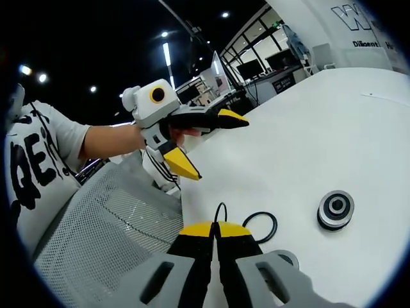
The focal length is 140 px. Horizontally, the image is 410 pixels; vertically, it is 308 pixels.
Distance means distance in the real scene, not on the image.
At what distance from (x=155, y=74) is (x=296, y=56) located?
3.839 m

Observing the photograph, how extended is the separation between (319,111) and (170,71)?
4.556 metres

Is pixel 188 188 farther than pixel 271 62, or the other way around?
pixel 271 62

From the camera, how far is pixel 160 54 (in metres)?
2.631

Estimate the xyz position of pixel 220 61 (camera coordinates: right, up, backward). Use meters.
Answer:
(0.054, 0.513, -0.590)

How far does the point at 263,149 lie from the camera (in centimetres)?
28.0

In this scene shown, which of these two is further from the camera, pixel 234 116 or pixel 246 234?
pixel 234 116

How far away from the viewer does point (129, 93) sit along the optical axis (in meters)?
0.182

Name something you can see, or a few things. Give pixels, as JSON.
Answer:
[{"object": "wheel", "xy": [336, 209]}, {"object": "thin black rubber ring", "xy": [219, 210]}]

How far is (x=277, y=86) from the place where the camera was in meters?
1.708

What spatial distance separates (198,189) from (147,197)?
4.51 inches

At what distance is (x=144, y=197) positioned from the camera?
0.820 ft

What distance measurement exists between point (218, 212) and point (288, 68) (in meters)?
2.422

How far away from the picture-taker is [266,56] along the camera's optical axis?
2824 millimetres

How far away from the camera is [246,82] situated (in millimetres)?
2347

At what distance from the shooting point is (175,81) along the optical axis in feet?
14.471

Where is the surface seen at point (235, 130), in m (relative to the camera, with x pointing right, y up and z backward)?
(0.091, 0.099, -0.483)

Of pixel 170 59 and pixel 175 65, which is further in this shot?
pixel 175 65
